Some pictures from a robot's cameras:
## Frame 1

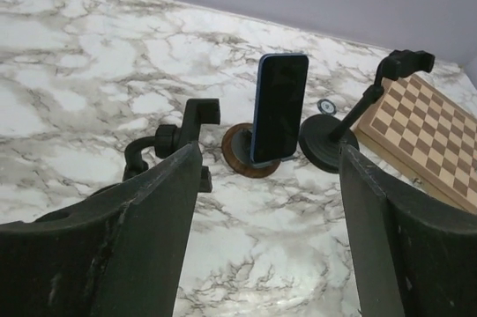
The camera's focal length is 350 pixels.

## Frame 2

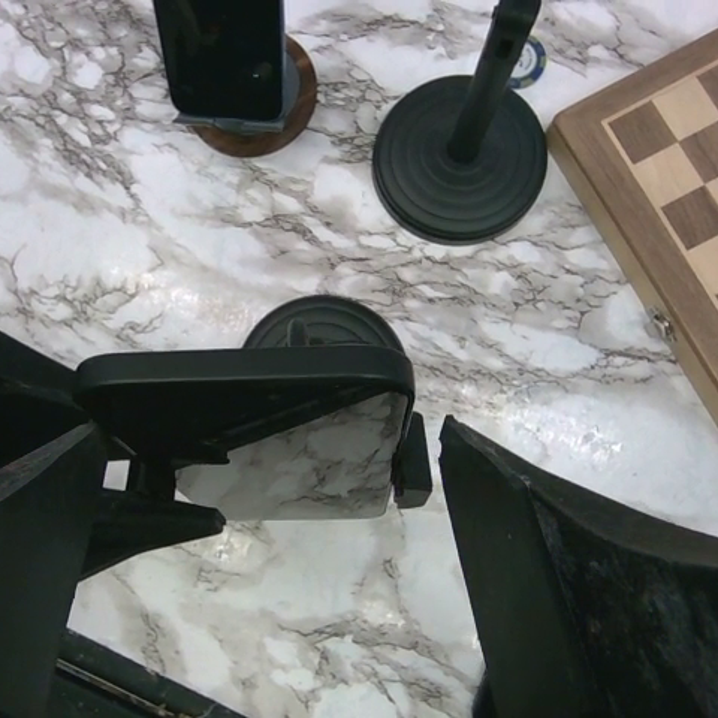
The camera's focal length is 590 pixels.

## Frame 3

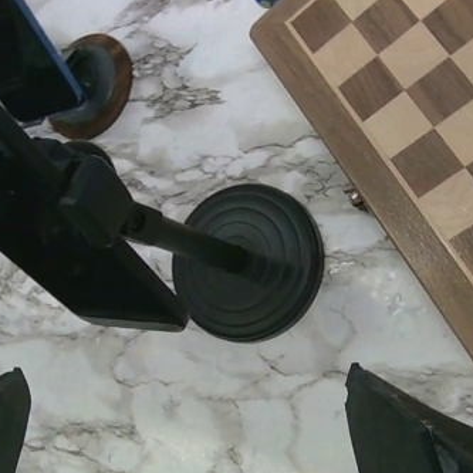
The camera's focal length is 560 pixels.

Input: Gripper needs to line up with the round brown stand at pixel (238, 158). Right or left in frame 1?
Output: Left
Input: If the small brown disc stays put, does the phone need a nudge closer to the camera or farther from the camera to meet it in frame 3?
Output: Farther
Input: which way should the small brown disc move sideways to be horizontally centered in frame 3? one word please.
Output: Right
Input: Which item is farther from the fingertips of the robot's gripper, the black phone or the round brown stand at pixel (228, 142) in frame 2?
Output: The round brown stand
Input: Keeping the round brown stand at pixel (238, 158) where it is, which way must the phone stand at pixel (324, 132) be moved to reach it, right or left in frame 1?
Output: Left
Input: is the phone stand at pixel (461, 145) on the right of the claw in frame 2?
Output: Yes
